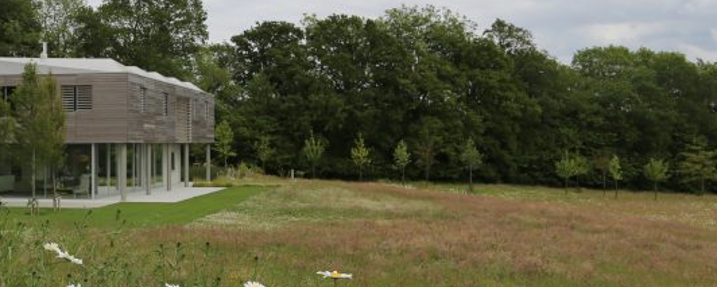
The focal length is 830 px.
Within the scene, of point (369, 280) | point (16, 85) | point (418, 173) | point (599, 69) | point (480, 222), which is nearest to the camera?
point (369, 280)

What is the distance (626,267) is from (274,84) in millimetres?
50822

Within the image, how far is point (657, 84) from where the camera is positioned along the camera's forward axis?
7449 cm

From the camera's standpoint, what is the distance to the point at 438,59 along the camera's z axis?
67274 mm

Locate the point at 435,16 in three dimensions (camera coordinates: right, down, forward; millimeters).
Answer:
(6838, -11385, 76047)

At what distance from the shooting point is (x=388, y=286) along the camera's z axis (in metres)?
12.9

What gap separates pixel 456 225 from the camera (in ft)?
79.8

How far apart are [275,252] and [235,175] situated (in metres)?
37.9

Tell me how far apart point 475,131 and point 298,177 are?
14391 millimetres

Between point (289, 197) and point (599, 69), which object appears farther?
point (599, 69)

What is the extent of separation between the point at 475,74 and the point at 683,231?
4035 centimetres

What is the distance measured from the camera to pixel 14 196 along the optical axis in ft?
112

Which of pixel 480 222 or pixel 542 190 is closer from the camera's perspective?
pixel 480 222

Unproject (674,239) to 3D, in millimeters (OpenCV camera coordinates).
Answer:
(8753, 2671, 24594)

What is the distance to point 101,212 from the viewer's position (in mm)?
25902

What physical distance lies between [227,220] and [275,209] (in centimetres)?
535

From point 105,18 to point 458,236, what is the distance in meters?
48.8

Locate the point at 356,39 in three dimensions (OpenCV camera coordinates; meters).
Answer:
(-0.22, -8.20, 66.14)

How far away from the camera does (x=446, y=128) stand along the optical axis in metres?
65.9

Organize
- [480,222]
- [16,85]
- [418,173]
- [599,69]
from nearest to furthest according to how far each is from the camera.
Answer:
1. [480,222]
2. [16,85]
3. [418,173]
4. [599,69]

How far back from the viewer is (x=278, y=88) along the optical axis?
6660cm

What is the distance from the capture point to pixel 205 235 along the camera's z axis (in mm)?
18877

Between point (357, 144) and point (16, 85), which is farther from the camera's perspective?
point (357, 144)
